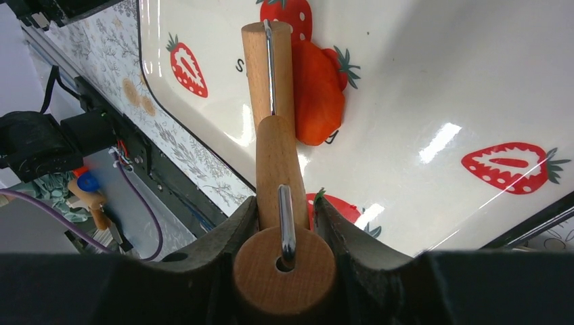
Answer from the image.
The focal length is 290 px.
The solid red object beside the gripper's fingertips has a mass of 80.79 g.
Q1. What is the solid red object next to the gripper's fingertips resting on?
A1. The white strawberry-print surface

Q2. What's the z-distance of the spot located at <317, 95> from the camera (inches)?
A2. 7.9

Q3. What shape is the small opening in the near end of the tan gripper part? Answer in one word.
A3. Round

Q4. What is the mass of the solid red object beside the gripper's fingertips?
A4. The red object has a mass of 80.79 g.

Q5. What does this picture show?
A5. A gripper with tan fingers is reaching down to a red object on a white surface printed with strawberries, with dark equipment and cables off to the left.

